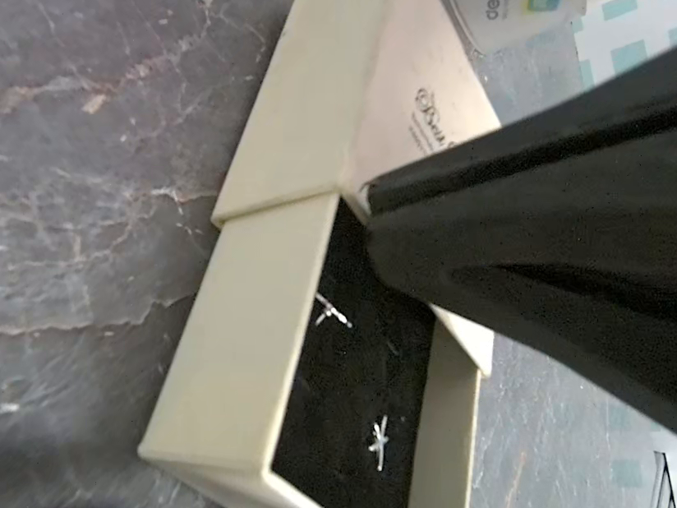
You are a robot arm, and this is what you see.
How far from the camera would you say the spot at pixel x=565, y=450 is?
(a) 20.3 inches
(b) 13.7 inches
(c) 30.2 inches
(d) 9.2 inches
(b) 13.7 inches
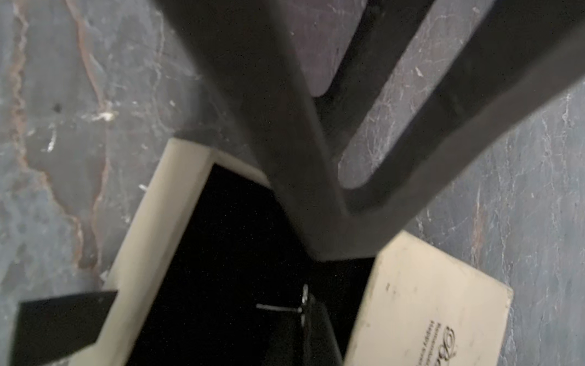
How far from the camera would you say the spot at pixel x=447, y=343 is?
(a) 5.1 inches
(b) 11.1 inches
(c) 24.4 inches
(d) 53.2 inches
(a) 5.1 inches
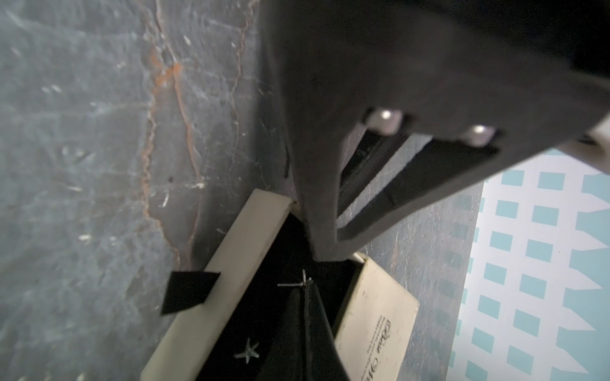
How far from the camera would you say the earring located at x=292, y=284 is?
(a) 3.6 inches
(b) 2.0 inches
(a) 3.6 inches
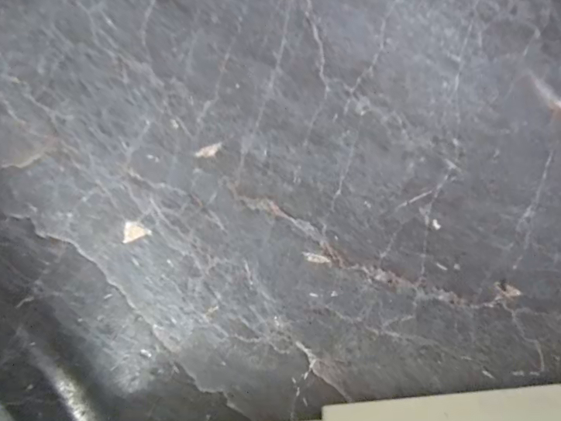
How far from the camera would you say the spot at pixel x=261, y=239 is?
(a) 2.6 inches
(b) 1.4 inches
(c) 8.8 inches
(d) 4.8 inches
(d) 4.8 inches
